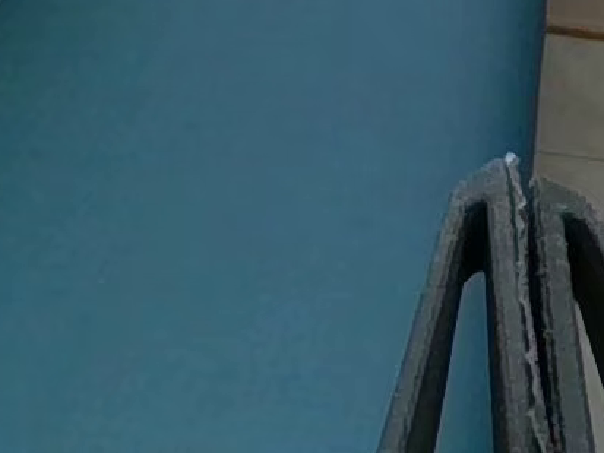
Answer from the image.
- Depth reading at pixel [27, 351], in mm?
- 704 mm
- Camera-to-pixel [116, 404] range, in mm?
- 667 mm
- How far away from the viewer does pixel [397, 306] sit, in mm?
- 707 mm
